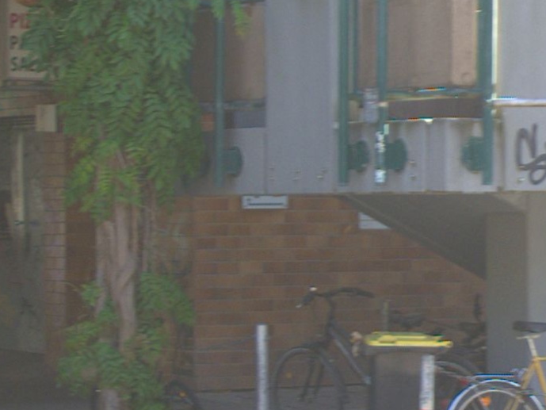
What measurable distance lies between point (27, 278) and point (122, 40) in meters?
8.31

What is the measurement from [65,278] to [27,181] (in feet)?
3.78

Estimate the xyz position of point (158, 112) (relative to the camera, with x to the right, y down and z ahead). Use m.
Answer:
(-0.72, -0.58, 17.13)

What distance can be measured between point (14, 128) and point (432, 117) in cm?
716

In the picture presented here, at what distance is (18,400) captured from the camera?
21.8m

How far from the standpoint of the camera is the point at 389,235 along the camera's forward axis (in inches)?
870

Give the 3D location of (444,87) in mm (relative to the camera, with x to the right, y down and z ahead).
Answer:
(996, -676, 15766)

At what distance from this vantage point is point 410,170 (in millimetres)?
15796

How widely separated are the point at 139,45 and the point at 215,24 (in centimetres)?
56

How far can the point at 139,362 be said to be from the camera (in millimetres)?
17190

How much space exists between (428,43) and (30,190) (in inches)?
385

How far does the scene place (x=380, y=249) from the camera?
22.1 meters

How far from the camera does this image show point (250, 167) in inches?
689

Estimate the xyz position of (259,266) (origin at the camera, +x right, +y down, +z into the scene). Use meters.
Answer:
(-0.11, 0.48, 21.50)

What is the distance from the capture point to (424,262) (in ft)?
73.2

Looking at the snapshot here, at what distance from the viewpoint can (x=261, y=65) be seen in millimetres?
17667

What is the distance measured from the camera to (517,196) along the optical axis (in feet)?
51.0
